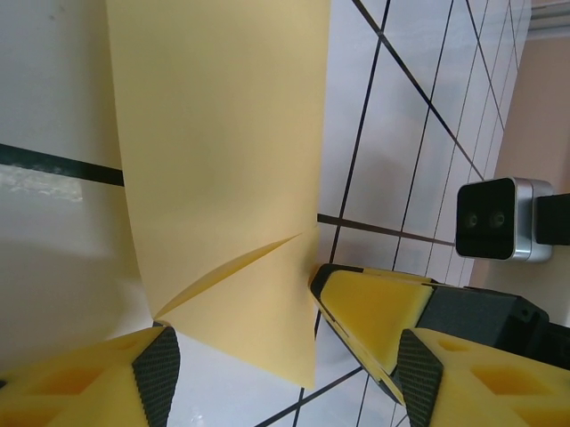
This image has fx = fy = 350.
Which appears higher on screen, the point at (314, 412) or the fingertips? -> the fingertips
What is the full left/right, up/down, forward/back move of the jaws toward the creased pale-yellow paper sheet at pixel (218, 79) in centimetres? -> left by 2.1; up by 6.2; forward by 4.4
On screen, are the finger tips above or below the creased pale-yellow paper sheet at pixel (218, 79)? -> below
